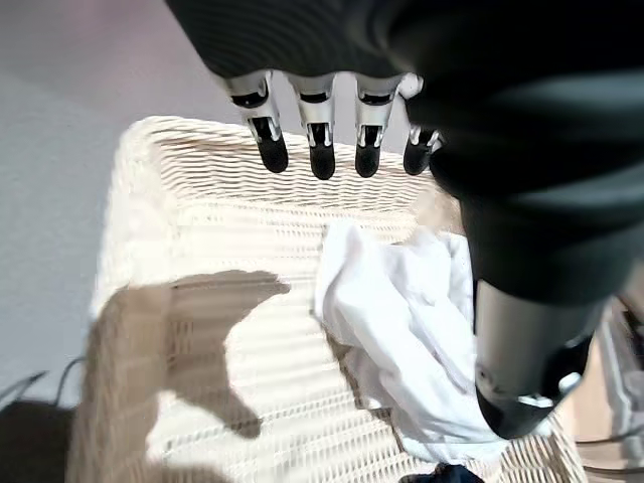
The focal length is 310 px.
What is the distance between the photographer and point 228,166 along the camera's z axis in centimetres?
31.0

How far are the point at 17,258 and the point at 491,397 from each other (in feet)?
1.27

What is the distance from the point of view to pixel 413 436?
28.3cm

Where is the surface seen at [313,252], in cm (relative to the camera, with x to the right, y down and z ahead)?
(-1.7, -0.8, 34.9)

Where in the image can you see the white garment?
(404, 311)

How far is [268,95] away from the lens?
11.9cm

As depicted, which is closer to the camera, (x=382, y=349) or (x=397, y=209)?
(x=382, y=349)

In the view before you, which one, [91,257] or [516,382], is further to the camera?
[91,257]

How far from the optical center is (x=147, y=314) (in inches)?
9.35

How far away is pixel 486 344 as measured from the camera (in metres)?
0.08

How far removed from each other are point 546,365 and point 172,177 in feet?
1.05

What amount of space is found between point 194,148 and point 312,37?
0.847 ft

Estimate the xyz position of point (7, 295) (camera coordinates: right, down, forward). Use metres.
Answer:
(-0.277, 0.031, 0.270)

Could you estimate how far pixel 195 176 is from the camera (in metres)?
0.31

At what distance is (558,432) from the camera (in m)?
0.27

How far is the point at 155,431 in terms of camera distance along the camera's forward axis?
231mm

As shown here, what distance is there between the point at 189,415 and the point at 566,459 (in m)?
0.31

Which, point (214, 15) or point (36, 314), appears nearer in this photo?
point (214, 15)
